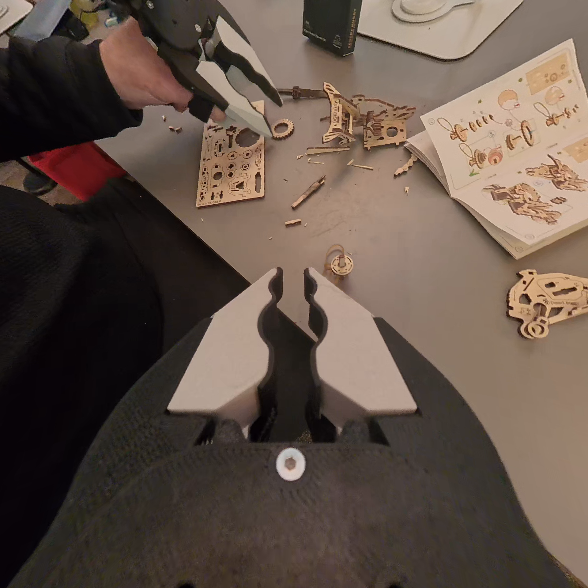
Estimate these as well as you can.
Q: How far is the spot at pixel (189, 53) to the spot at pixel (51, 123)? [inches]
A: 8
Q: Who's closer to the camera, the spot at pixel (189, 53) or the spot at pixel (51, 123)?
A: spot at pixel (189, 53)
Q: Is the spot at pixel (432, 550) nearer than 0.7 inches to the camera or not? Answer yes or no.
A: no
